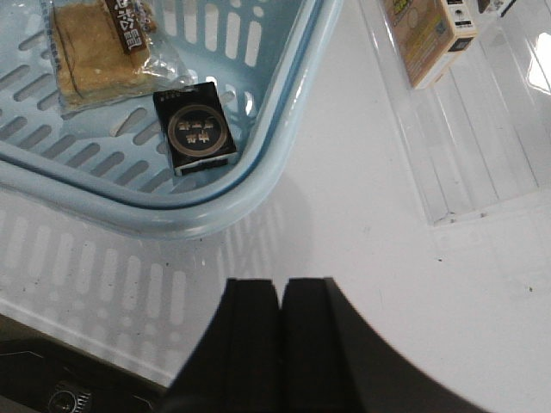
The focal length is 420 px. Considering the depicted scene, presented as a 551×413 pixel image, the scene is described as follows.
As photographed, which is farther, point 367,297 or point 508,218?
point 508,218

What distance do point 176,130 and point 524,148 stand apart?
1.157 feet

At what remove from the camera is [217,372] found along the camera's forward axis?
7.7 centimetres

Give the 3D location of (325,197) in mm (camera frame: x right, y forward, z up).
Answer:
(50, 396, -1)

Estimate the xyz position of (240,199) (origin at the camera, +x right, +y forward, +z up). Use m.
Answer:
(-0.014, 0.185, -0.001)

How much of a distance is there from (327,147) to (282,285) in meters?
0.14

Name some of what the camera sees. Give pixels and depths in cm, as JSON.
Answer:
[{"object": "bread", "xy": [99, 47], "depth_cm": 35.0}, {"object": "tissue", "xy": [195, 128], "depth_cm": 36.2}]

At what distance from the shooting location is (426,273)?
1.266 ft

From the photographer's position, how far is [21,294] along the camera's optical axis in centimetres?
33.4

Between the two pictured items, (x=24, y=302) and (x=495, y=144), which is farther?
(x=495, y=144)

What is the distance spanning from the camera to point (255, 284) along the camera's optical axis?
0.365 ft

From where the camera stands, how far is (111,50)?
35.0 cm

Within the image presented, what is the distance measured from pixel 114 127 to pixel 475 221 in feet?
1.14

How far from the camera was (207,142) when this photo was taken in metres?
0.36

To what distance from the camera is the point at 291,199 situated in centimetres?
39.0

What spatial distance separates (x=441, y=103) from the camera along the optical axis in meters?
0.45

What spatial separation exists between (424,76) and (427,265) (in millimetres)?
185

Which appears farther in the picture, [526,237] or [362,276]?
[526,237]
